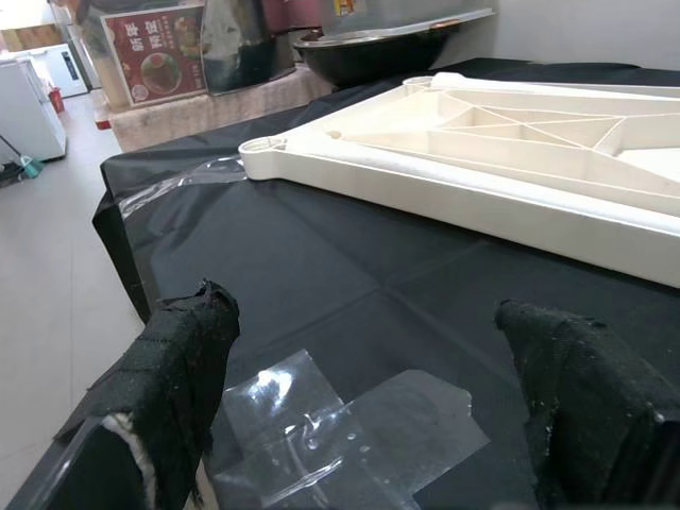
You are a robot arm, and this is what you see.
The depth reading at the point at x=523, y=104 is 21.1 in.
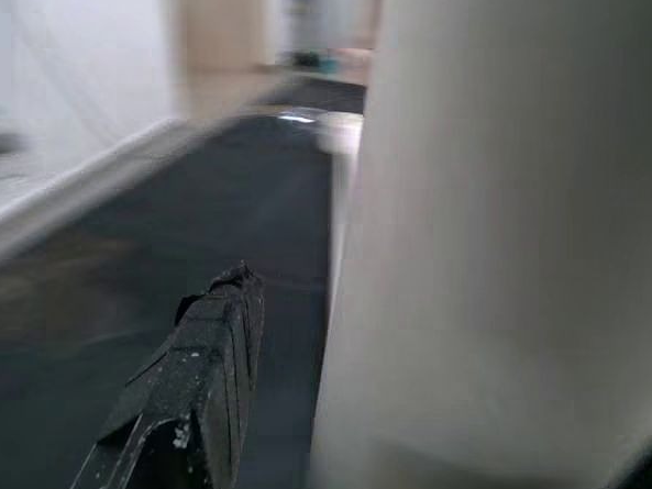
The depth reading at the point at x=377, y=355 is 2.5 in.
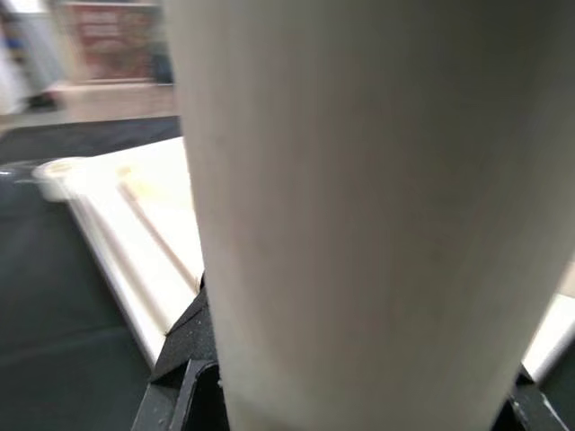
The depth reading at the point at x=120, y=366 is 9.9 in.
